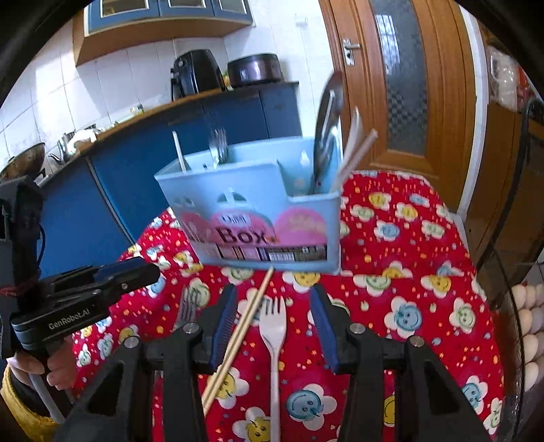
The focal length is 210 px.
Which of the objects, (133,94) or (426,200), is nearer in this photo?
(426,200)

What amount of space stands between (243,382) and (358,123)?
0.24 metres

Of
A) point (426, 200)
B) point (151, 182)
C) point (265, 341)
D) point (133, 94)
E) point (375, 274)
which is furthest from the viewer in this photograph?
point (133, 94)

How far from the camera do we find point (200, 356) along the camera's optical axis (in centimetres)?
6.6

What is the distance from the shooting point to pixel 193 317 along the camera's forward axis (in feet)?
0.68

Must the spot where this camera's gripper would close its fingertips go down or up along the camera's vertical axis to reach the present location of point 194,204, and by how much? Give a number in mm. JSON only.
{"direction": "up", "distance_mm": 69}

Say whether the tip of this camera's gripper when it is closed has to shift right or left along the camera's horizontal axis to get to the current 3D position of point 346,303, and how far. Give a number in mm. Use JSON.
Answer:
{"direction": "right", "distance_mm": 69}

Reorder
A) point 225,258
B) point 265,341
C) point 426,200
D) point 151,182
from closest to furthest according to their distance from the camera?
point 265,341, point 225,258, point 426,200, point 151,182

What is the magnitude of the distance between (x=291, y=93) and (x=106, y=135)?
1.12 meters

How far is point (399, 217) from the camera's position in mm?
274

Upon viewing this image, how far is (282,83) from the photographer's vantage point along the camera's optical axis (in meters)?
0.98

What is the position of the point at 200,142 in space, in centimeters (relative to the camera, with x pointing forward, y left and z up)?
(71.1, 27.8, 36.2)

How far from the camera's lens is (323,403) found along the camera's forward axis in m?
0.12

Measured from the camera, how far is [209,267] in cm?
25.8

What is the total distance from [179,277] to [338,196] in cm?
21.3

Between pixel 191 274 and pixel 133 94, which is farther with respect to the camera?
pixel 133 94

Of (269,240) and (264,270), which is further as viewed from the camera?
(264,270)

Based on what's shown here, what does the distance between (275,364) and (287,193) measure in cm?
14.7

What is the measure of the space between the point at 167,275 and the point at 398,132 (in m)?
1.34

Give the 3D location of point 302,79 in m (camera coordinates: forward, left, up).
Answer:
(1.059, -0.194, 1.011)

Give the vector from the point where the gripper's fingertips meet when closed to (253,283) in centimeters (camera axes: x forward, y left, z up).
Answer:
(9.6, 2.3, -1.6)

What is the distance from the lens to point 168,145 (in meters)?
0.60

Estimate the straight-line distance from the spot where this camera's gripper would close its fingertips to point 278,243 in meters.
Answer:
0.08

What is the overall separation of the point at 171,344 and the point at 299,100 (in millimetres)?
1479

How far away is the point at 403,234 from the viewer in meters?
0.25

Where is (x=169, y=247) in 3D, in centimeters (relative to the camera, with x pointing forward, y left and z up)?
(33.5, 18.0, -1.9)

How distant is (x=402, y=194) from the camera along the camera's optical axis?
30.7cm
